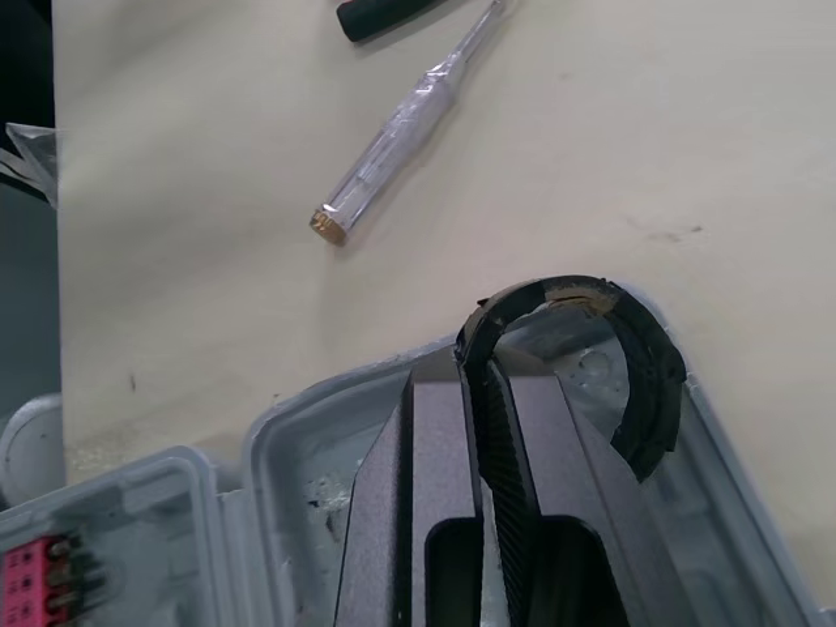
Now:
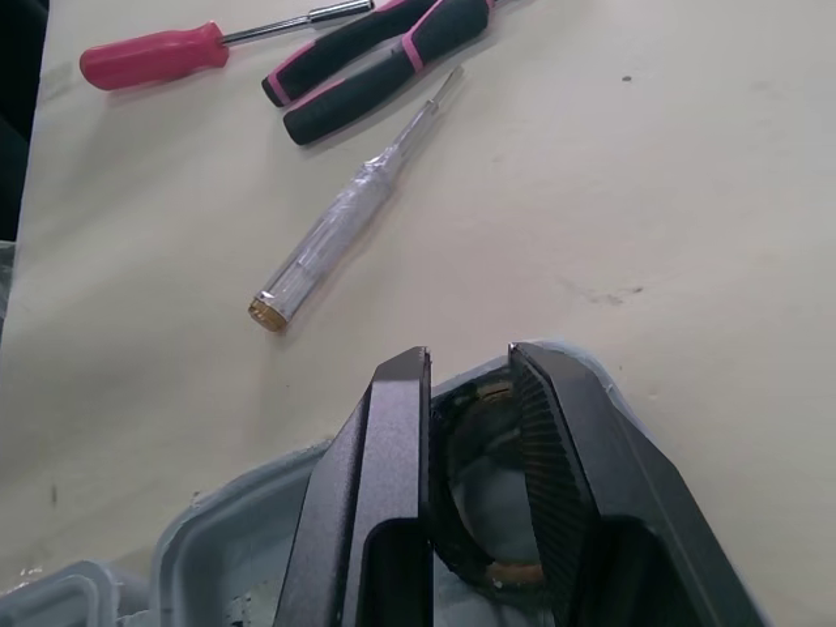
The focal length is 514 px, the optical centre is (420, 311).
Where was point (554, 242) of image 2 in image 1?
[618, 172]
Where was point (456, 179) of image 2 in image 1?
[520, 94]
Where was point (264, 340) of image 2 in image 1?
[325, 250]
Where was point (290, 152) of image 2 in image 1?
[344, 48]
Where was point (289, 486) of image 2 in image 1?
[360, 394]
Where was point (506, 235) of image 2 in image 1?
[569, 161]
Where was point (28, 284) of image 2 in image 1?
[77, 174]
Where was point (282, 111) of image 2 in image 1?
[336, 2]
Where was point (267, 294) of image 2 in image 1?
[328, 207]
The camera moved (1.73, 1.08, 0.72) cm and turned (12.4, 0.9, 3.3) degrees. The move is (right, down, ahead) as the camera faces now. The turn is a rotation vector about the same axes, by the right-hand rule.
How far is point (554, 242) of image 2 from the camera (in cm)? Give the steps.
Match in image 1: (618, 172)
Lens distortion: small
Without the rotation = (618, 172) rotated by (-12.4, -0.9, -3.3) degrees = (597, 277)
Shift in x = 597 - 554 = 43 px
Pixels from centre = 597 - 420 = 177 px
Depth = (focal length * move right - pixels from centre * move ahead) / shift = (514 * 1.73 - 177 * 0.72) / 43 = (889.22 - 127.44) / 43 = 761.78 / 43 = 17.7 cm
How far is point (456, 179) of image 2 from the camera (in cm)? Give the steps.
Match in image 1: (520, 94)
Lens distortion: small
Without the rotation = (520, 94) rotated by (-12.4, -0.9, -3.3) degrees = (497, 212)
Shift in x = 497 - 456 = 41 px
Pixels from centre = 497 - 420 = 77 px
Depth = (focal length * move right - pixels from centre * move ahead) / shift = (514 * 1.73 - 77 * 0.72) / 41 = (889.22 - 55.44) / 41 = 833.78 / 41 = 20.3 cm
